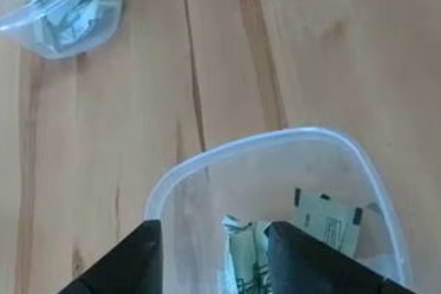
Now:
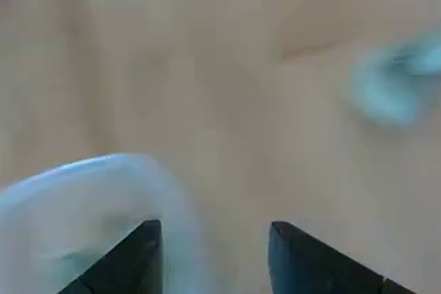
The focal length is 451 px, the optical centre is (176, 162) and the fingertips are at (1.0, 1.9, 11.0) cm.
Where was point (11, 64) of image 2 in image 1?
[182, 36]
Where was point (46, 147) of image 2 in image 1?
[221, 116]
